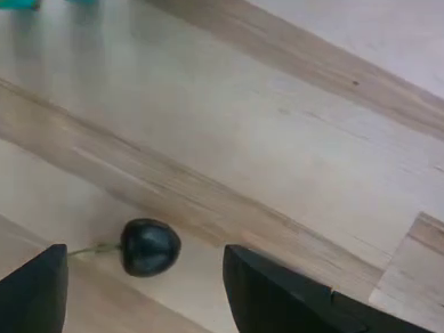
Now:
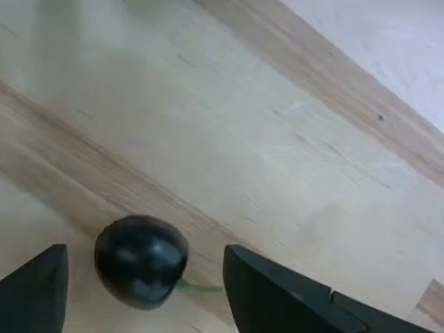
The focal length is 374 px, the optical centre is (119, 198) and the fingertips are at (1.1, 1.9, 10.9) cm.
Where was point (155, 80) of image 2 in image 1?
[165, 86]
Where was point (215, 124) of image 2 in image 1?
[216, 114]
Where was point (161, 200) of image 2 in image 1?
[178, 173]
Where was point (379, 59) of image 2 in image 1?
[349, 34]
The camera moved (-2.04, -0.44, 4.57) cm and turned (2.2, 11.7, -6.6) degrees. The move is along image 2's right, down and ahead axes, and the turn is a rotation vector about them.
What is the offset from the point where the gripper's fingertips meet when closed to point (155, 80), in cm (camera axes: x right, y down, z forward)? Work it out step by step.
Same point in image 1: (165, 86)
Lens distortion: small
Corrected for the turn = (165, 86) rotated by (-2.2, -11.7, 6.6) degrees = (100, 104)
Disparity in x = 100 − 155 = -55 px
Pixels from centre = 100 − 119 = -19 px
Depth = (focal length × move right − pixels from centre × move ahead) ÷ disparity = (374 × (-2.04) − (-19) × 4.57) ÷ (-55) = (-762.96 − (-86.83)) ÷ (-55) = -676.13 ÷ (-55) = 12.3 cm
Right of the camera = (x − centre x) × depth ÷ focal length = (155 − 119) × 12.3 ÷ 374 = 1.2 cm
Down from the camera = (y − centre y) × depth ÷ focal length = (80 − 198) × 12.3 ÷ 374 = -3.9 cm
From the fingertips = (right, down, depth) − fingertips = (1.2, -3.9, 12.3) − (1.1, 1.9, 10.9) = (0.1, -5.8, 1.4) cm
Is that point where the fingertips would close? no
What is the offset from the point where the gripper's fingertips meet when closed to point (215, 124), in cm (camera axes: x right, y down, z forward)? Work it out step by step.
Same point in image 1: (216, 114)
Lens distortion: small
Corrected for the turn = (216, 114) rotated by (-2.2, -11.7, 6.6) degrees = (145, 138)
Disparity in x = 145 − 215 = -70 px
Pixels from centre = 145 − 119 = 26 px
Depth = (focal length × move right − pixels from centre × move ahead) ÷ disparity = (374 × (-2.04) − 26 × 4.57) ÷ (-70) = (-762.96 − 118.82) ÷ (-70) = -881.78 ÷ (-70) = 12.6 cm
Right of the camera = (x − centre x) × depth ÷ focal length = (215 − 119) × 12.6 ÷ 374 = 3.2 cm
Down from the camera = (y − centre y) × depth ÷ focal length = (124 − 198) × 12.6 ÷ 374 = -2.5 cm
From the fingertips = (right, down, depth) − fingertips = (3.2, -2.5, 12.6) − (1.1, 1.9, 10.9) = (2.1, -4.4, 1.7) cm
Is that point where the fingertips would close? no
